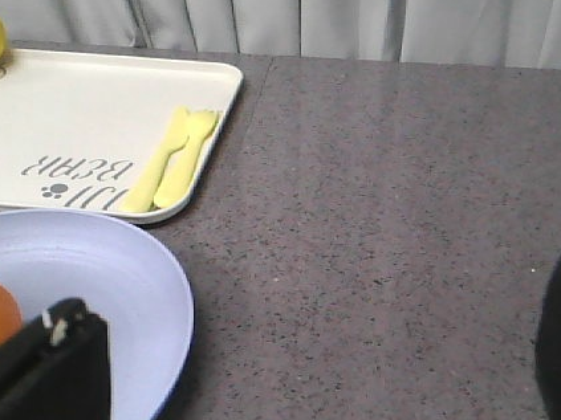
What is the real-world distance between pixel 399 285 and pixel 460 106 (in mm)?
266

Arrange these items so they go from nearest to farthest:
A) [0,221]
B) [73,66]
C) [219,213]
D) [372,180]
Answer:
[0,221]
[219,213]
[372,180]
[73,66]

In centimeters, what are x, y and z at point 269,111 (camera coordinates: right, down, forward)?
(-1.0, -9.4, 62.2)

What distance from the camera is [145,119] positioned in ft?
1.985

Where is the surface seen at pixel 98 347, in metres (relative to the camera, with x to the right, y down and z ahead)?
(-0.031, 0.023, 0.116)

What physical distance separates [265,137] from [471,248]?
21.4 centimetres

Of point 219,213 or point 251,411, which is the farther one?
point 219,213

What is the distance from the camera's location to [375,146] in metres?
0.571

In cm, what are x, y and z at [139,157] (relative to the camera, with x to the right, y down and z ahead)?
(-11.8, -4.5, 55.4)

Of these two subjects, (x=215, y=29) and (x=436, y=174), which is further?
(x=215, y=29)

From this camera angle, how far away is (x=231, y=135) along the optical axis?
58.7 centimetres

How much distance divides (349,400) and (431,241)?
0.490 ft

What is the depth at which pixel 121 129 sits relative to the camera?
590mm

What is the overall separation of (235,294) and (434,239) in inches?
5.89

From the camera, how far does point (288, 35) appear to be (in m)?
0.715

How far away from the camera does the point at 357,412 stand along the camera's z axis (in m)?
0.357

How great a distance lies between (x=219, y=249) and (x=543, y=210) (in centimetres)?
24.7

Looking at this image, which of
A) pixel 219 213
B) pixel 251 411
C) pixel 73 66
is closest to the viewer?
pixel 251 411

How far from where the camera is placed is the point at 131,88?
654mm

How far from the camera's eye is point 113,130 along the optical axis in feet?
1.936

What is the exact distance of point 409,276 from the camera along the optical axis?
439 millimetres

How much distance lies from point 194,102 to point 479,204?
28.7 cm

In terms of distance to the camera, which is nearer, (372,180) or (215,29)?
(372,180)
